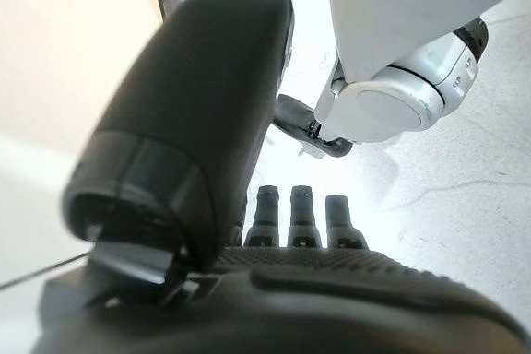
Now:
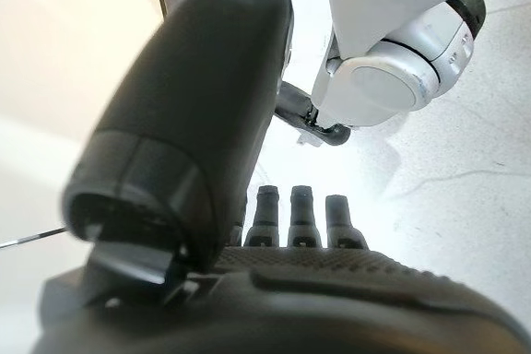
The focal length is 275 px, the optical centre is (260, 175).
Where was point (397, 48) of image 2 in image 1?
[402, 73]
